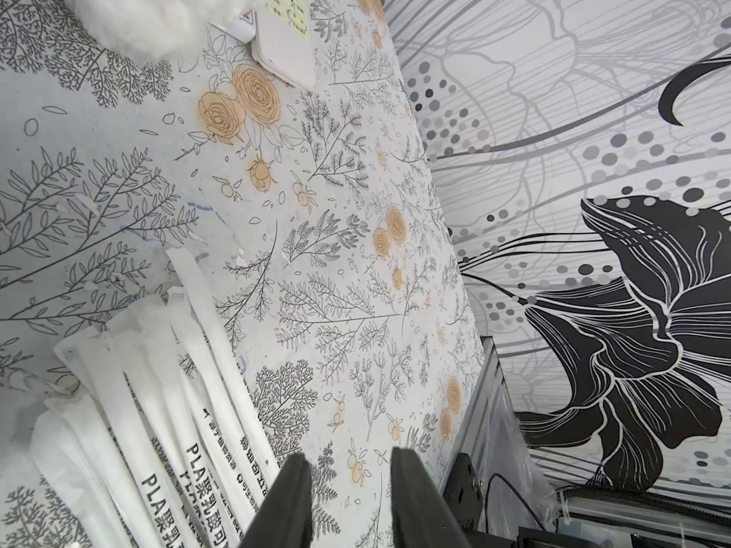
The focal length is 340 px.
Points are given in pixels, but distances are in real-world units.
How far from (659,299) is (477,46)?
38.0 centimetres

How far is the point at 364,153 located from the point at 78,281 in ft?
0.864

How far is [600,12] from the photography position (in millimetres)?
393

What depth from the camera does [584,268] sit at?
0.479m

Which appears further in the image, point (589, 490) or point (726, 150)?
point (589, 490)

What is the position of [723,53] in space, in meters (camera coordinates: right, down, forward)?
(0.353, -0.206, 0.358)

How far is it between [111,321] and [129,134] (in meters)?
0.084

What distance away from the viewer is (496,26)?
440 millimetres

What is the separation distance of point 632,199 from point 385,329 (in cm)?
34.7

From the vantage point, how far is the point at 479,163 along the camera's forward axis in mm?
500

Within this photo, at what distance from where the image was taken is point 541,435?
0.602m

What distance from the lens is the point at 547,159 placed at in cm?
45.7

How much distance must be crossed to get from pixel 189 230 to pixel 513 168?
436 mm

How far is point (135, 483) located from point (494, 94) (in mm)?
522

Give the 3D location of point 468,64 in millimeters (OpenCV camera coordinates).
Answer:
(137, -264, 467)

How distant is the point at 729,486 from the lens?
496 mm

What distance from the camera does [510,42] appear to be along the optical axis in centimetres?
44.1

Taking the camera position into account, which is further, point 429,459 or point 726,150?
point 726,150

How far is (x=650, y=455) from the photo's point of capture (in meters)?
0.529

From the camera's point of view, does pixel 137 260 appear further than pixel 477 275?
No

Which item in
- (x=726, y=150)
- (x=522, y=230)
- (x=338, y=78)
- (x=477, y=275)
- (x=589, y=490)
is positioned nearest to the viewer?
(x=338, y=78)

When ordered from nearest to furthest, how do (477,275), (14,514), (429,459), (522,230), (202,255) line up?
(14,514), (202,255), (429,459), (522,230), (477,275)

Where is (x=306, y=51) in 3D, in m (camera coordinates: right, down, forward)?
(-0.046, -0.159, 0.258)
